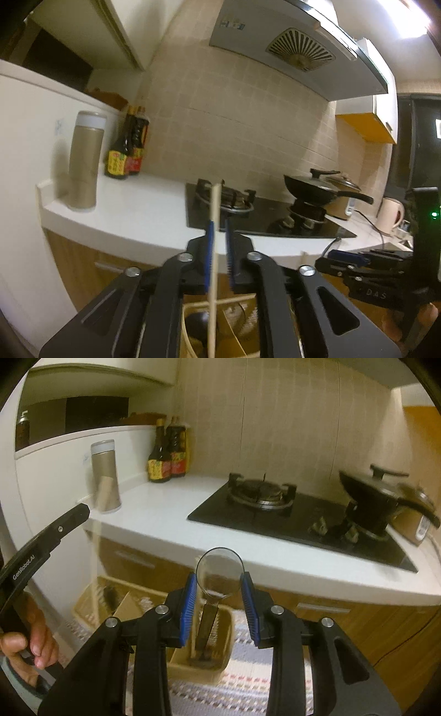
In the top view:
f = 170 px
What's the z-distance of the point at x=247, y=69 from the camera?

78.7 cm

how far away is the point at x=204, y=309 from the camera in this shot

14.0 cm

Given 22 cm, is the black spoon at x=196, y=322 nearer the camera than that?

yes

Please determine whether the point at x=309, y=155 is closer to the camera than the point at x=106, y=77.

no

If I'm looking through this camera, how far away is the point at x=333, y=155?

103.4 cm

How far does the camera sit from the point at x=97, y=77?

59.3 cm

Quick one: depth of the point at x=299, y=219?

63.3 cm

